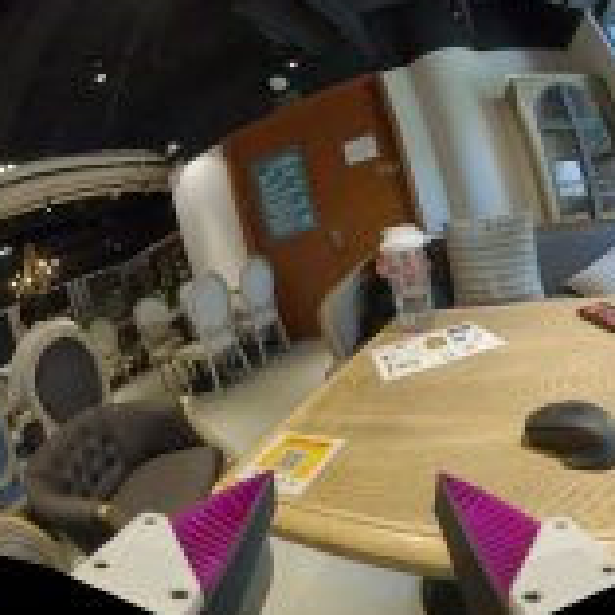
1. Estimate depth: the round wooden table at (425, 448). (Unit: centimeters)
About 32.7 centimeters from the camera.
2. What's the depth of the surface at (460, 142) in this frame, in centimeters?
229.4 centimeters from the camera.
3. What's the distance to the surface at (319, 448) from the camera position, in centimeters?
It's roughly 39.3 centimeters from the lens.
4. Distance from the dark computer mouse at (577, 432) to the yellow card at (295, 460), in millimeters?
It comes to 313 millimeters.
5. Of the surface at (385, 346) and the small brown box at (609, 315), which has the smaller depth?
Looks like the small brown box at (609, 315).
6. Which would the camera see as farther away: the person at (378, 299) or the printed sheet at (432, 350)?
That would be the person.
